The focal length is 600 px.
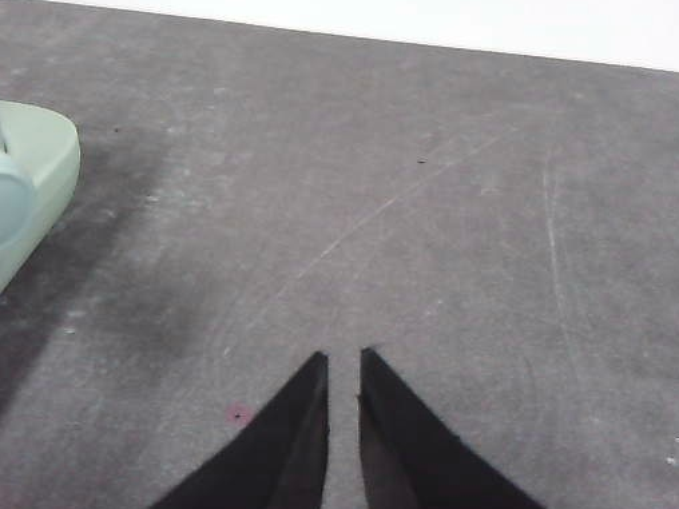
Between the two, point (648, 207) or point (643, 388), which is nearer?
point (643, 388)

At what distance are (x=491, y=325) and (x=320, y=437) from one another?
225mm

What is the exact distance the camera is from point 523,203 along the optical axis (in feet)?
1.358

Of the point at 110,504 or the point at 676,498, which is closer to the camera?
the point at 110,504

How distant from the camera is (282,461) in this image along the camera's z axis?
0.081m

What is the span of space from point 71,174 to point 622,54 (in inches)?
23.76

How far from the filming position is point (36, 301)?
290mm

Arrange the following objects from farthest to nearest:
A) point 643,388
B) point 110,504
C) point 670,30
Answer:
point 670,30 > point 643,388 > point 110,504

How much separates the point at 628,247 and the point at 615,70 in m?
0.387

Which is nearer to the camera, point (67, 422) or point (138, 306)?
point (67, 422)

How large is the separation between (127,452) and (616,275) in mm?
282

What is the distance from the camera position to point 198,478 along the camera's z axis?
0.255 ft

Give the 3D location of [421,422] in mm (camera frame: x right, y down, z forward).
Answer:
(12, 25, 91)

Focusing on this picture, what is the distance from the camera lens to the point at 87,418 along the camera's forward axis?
24.3 centimetres

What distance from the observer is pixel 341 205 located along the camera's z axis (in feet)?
1.271

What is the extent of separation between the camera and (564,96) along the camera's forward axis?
594 millimetres

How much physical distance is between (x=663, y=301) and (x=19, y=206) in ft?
1.072

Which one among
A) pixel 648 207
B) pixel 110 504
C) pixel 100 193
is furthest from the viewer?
pixel 648 207

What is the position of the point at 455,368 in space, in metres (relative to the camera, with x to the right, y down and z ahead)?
(0.054, 0.053, 0.286)

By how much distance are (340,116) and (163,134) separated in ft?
0.471

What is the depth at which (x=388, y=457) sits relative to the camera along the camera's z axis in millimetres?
88

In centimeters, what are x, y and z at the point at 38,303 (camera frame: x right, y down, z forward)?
(-14.3, 2.3, 28.9)

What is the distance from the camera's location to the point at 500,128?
0.511 metres
